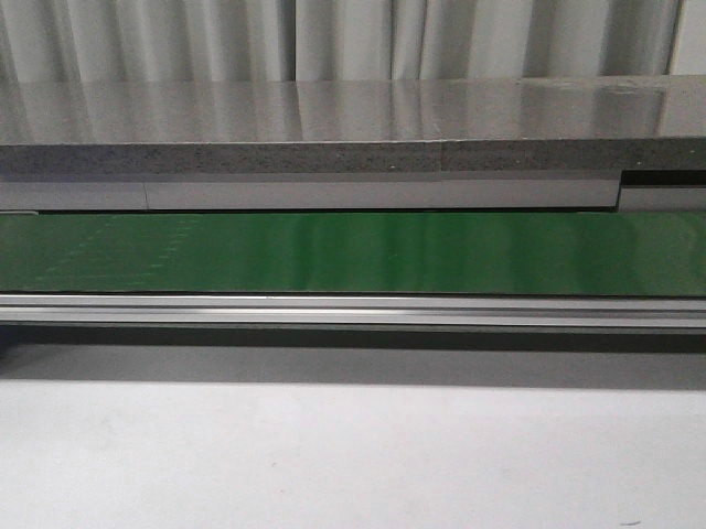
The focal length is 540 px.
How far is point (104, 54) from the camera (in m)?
1.25
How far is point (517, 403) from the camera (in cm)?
35.6
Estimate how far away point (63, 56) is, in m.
1.32
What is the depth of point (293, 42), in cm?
122.3
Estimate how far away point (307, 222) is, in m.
0.48
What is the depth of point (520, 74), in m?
1.20
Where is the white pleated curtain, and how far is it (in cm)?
(42, 41), 126.0 cm
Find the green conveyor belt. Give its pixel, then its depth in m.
(470, 252), 0.405 m
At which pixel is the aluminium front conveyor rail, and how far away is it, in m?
(15, 309), 0.376 m
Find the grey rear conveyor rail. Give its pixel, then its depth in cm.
(665, 191), 66.9 cm
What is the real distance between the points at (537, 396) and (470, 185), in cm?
36.6
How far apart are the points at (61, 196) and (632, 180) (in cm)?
73.4
